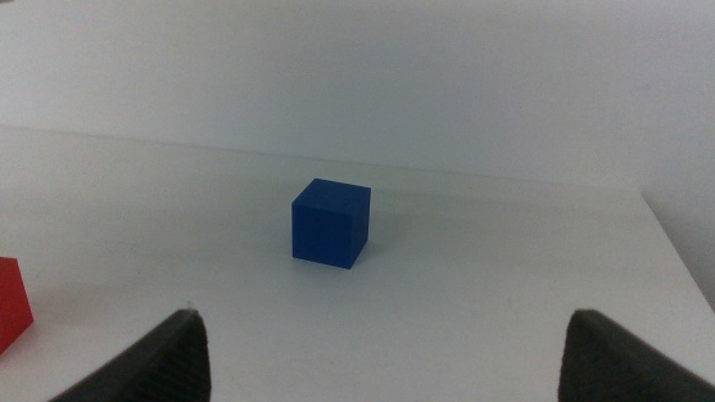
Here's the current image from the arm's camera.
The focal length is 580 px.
By what amount is the point at column 697, row 244 deeper than the blue cube at column 329, row 222, in cm?
18.5 cm
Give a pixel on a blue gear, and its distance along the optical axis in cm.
This photo doesn't show any blue gear.
Compute the depth of the point at column 238, row 330 in camera coordinates. (in cm)
38.9 cm
